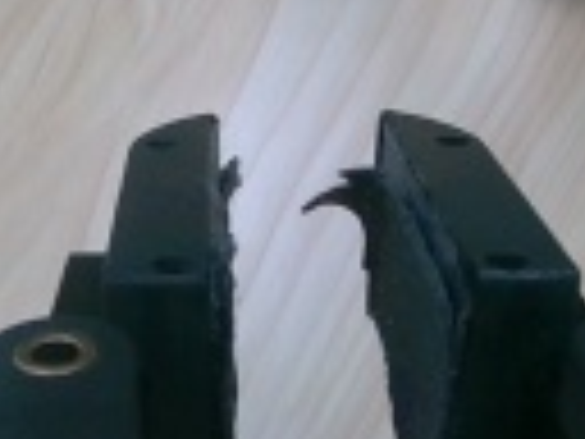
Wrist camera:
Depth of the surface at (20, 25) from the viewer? The surface at (20, 25) sits about 255 millimetres away.
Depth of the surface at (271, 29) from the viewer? The surface at (271, 29) sits about 242 millimetres away.
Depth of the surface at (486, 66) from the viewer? The surface at (486, 66) sits about 227 millimetres away.
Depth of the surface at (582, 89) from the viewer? The surface at (582, 89) sits about 220 millimetres away.
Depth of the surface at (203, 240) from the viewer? The surface at (203, 240) sits about 89 millimetres away.
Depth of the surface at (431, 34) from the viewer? The surface at (431, 34) sits about 234 millimetres away.
